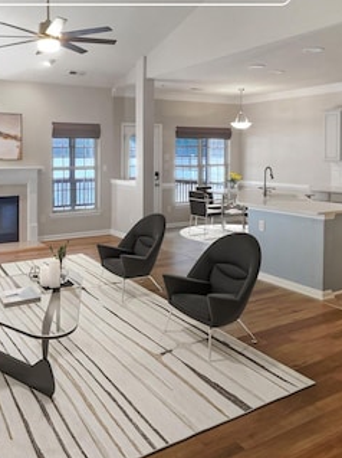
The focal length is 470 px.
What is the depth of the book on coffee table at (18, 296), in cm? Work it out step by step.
Endpoints: (0, 299), (41, 291)
Real size ≈ 30.5 cm
Size in the image = √((41 - 0)² + (299 - 291)²) = 42 px
Distance = focal length × real size / size in the image = 470 × 30.5 / 42 = 341.3 cm
